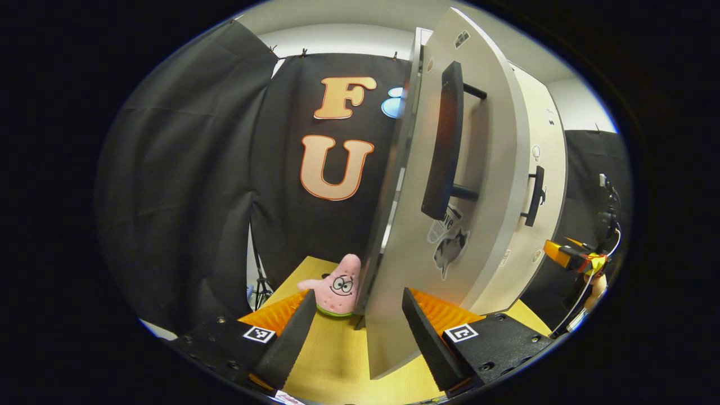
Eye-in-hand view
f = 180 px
the spot at pixel [286, 91] to the spot at pixel [376, 173] dist (cm): 72.2
depth at the spot at pixel [286, 91] (cm): 72.5
how much farther the spot at pixel [244, 190] is than the spot at pixel [334, 329] (cm): 34.3
depth gap the spot at pixel [364, 186] vs the spot at pixel [409, 126] (cm): 47.1
camera-to-spot at pixel [402, 80] distance (cm): 68.2
distance from the spot at pixel [409, 126] to the spot at pixel [402, 80] (cm): 69.1
sensor-to-spot at pixel [376, 173] distance (cm): 74.6
the spot at pixel [244, 190] ↔ the spot at pixel [334, 329] distance (cm): 76.1
